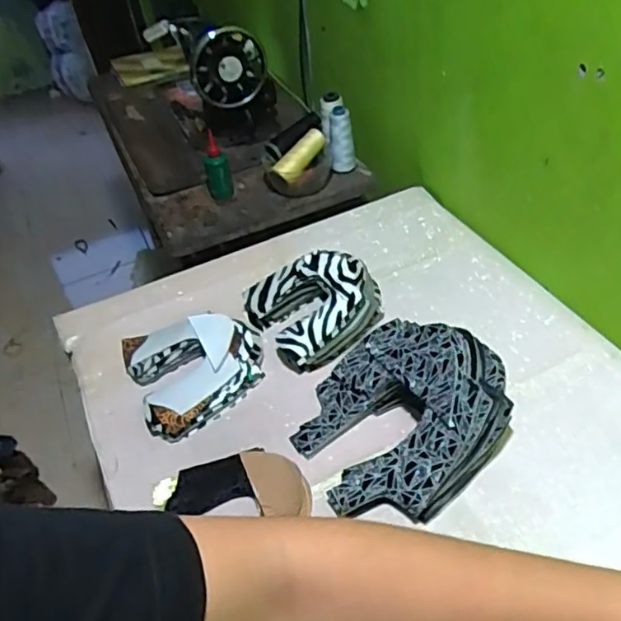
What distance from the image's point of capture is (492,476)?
636 mm

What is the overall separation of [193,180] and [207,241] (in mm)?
166

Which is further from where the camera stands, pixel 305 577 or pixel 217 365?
pixel 217 365

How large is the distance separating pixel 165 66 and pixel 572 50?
1129mm

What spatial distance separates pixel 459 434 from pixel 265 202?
0.629 metres

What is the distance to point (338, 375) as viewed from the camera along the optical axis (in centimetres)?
71.4

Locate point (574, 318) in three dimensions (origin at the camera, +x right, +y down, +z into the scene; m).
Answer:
(0.322, 0.010, 0.754)

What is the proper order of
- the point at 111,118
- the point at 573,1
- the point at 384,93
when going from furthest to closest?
the point at 111,118 → the point at 384,93 → the point at 573,1

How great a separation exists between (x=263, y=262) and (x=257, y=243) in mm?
61

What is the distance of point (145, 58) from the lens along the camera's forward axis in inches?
61.36

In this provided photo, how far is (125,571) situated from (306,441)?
443mm

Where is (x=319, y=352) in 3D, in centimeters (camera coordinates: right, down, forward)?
(1.2, 5.1, 75.1)

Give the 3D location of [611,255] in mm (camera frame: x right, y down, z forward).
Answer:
(329, -60, 676)

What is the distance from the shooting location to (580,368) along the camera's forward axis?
2.370ft

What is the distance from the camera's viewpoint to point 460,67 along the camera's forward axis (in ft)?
2.712

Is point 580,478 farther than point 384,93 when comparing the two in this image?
No

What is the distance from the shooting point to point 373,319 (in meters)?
0.796

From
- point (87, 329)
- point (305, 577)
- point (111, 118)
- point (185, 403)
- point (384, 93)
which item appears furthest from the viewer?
point (111, 118)

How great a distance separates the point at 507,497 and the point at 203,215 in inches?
26.41

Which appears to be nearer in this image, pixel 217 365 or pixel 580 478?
pixel 580 478

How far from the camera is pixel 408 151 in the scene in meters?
1.073

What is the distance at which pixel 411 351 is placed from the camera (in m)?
0.667

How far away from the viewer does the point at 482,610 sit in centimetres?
29.0
